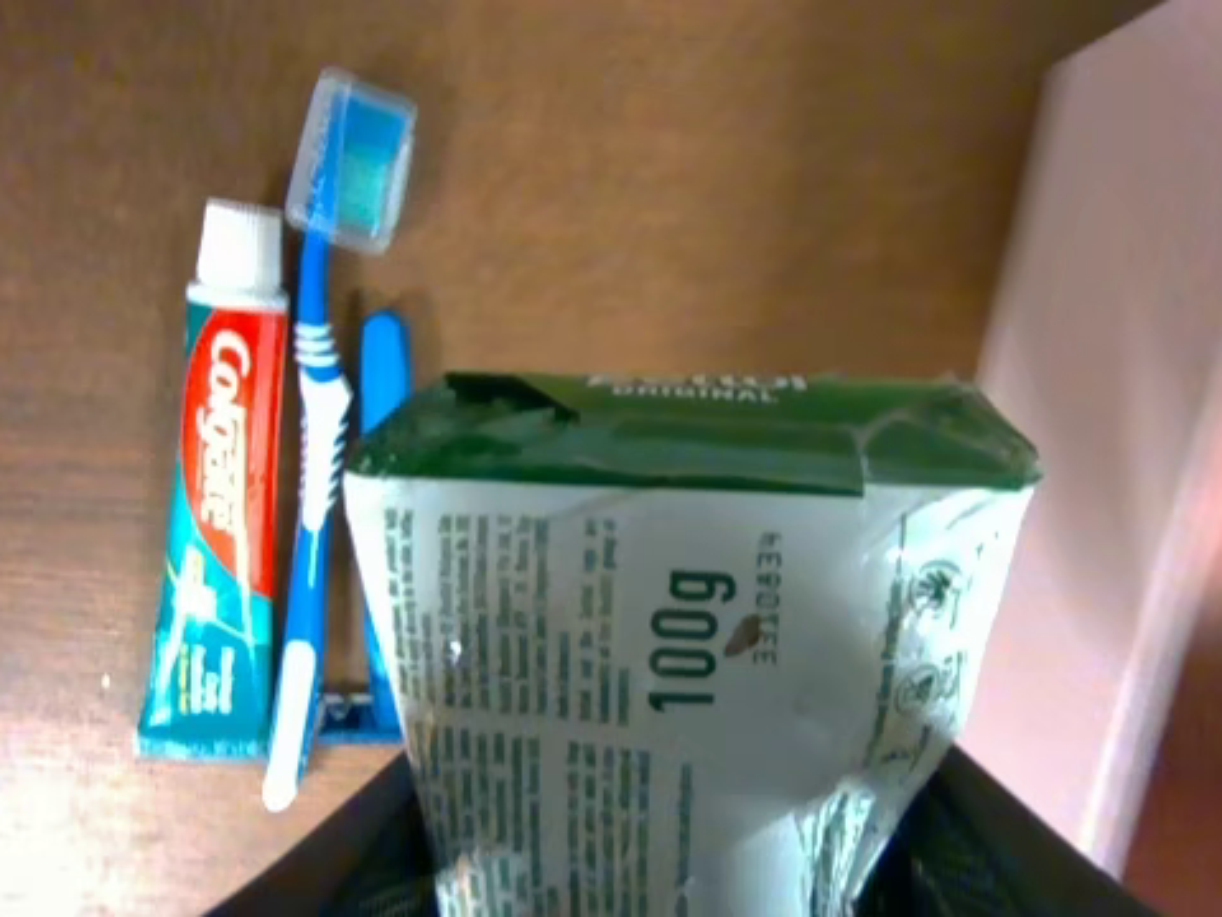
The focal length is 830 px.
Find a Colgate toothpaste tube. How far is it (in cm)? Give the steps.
Pixel: (207, 709)
Opposite edges: (200, 758), (262, 209)
Span in the image = sqrt((262 - 200)^2 + (758 - 209)^2) = 552 px
True span: about 14.3 cm
Depth = focal length * true span / span in the image = 830 * 14.3 / 552 = 21.5 cm
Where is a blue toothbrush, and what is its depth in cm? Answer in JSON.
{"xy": [347, 182], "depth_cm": 19.5}
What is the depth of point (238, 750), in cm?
21.9
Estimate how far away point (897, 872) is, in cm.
7.7
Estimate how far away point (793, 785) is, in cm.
7.0
